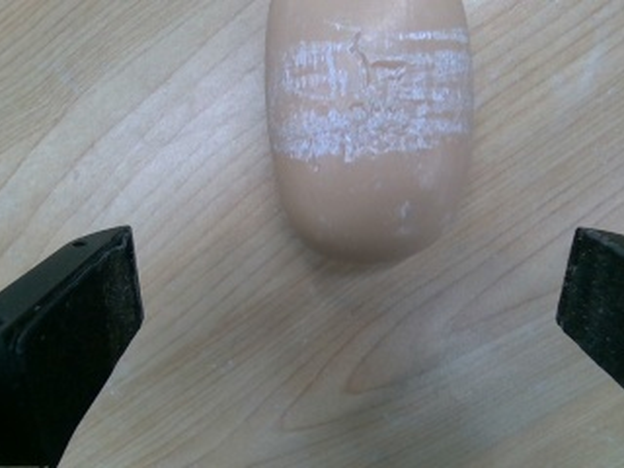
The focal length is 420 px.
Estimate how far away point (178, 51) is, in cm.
13.7
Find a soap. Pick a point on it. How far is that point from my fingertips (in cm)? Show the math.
Where the fingertips would meet: at (342, 241), depth ~ 11.2 cm
Soap: at (369, 125), depth ~ 11.1 cm
Forward = object depth - fingertip depth = 11.1 - 11.2 = -0.1 cm
Right of the fingertips ~ 0.7 cm
Down from the fingertips ~ -3.0 cm
Straight-line distance = sqrt(forward**2 + right**2 + down**2) = sqrt((-0.1)**2 + 0.7**2 + (-3.0)**2) = 3.1 cm
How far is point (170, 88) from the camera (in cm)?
13.9
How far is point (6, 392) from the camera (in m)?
0.056
